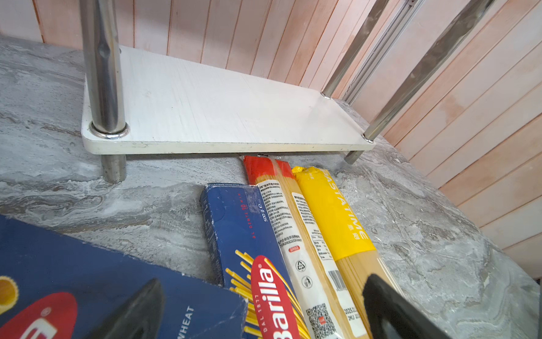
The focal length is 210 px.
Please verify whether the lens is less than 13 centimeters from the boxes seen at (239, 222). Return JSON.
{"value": false}
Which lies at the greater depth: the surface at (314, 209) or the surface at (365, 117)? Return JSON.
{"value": "surface at (365, 117)"}
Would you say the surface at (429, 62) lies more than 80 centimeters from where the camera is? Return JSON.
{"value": false}
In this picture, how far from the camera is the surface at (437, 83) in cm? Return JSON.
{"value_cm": 68.1}
